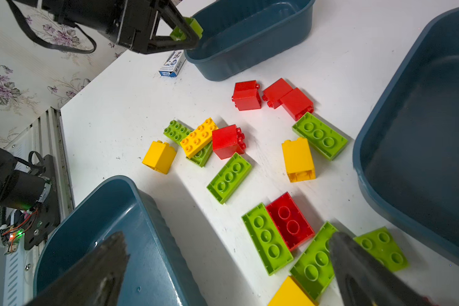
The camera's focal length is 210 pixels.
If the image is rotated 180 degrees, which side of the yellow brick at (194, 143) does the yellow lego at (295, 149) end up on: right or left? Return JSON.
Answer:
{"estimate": "left"}
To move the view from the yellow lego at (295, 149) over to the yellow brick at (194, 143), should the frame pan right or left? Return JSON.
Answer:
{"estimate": "left"}
